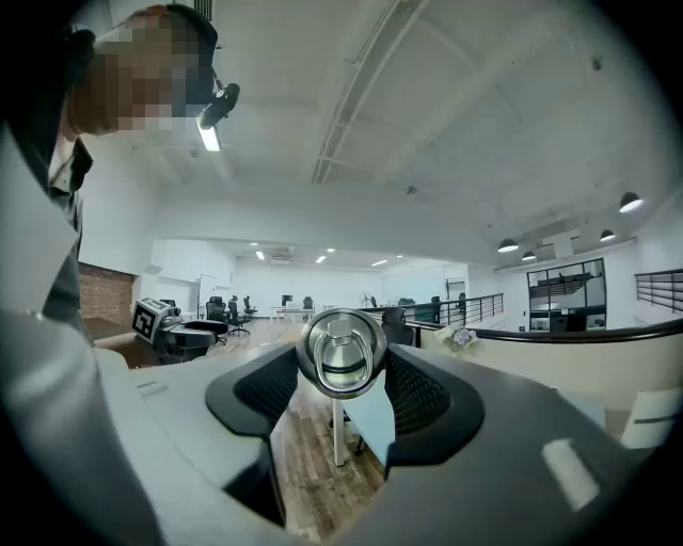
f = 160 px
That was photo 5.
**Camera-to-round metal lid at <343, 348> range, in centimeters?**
9 cm

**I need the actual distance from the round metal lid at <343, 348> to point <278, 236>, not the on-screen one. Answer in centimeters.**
267 cm

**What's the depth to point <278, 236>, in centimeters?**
249 cm

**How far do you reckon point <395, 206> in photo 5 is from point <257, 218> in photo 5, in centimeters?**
274 cm

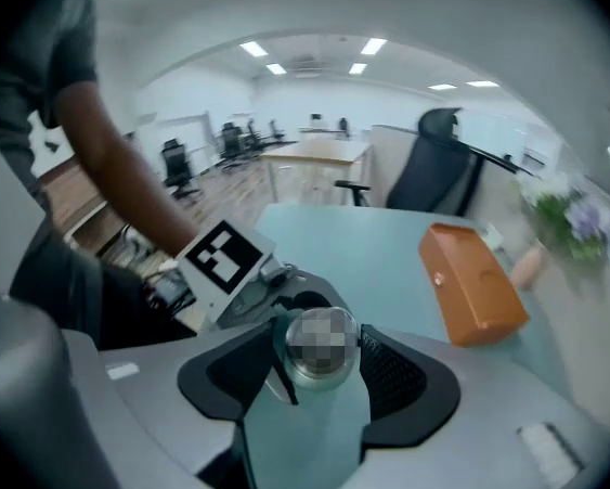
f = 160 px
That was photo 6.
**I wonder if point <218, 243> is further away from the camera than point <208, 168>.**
nope

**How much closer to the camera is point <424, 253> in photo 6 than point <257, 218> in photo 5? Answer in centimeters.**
207 cm

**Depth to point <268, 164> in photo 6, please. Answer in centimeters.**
135 cm

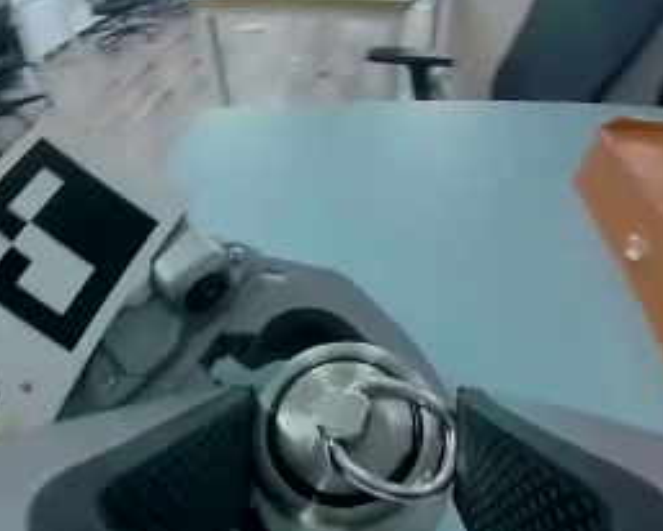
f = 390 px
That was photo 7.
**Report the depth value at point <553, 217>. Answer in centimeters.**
33 cm

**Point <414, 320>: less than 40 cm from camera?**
yep

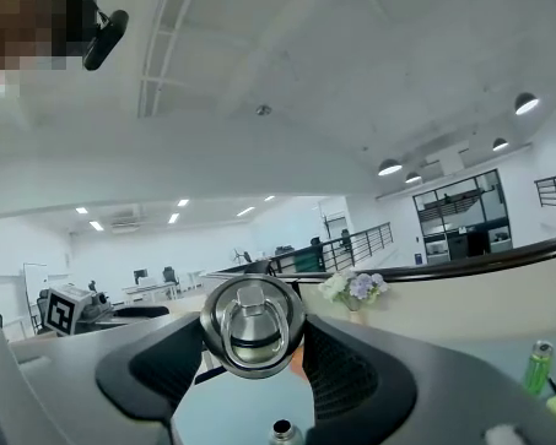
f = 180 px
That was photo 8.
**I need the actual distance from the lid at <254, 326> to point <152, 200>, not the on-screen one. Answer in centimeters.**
252 cm

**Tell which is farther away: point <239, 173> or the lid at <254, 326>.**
point <239, 173>

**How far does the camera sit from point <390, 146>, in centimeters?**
440 cm

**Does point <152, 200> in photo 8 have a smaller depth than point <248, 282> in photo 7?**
nope

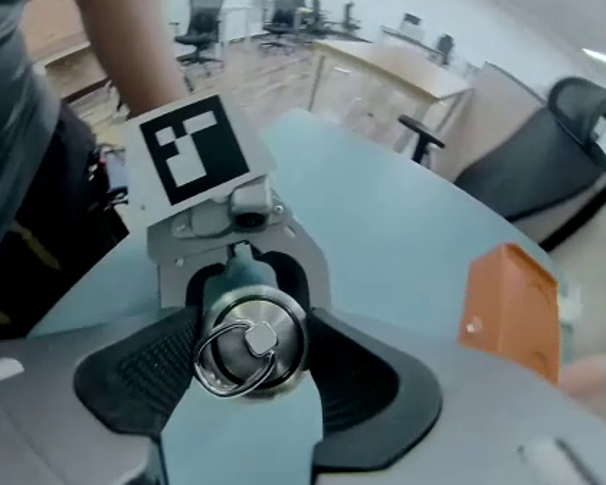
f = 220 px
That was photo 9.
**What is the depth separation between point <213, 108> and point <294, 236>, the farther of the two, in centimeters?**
6 cm

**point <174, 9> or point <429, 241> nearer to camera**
point <429, 241>

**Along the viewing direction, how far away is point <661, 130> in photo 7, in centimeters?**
29 cm

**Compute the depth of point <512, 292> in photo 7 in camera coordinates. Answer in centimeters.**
29 cm

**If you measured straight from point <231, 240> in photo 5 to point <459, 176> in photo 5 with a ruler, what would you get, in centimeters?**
428 cm

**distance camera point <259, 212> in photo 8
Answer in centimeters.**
579 cm

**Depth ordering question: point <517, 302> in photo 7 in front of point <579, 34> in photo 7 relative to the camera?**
yep

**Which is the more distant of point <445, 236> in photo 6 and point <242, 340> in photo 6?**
point <445, 236> in photo 6

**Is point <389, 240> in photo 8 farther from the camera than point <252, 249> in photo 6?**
yep

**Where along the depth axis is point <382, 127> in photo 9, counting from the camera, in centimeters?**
215 cm

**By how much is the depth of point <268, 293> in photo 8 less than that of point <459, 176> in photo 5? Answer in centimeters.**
237 cm

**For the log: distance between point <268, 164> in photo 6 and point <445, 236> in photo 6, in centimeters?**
142 cm

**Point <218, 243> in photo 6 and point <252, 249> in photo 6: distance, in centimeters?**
3 cm

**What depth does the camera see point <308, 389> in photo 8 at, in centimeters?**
48 cm

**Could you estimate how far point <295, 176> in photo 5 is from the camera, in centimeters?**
261 cm

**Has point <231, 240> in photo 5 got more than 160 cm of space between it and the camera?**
yep

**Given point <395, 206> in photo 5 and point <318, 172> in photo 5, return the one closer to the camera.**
point <318, 172> in photo 5

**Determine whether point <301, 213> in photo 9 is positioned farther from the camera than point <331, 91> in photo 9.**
nope

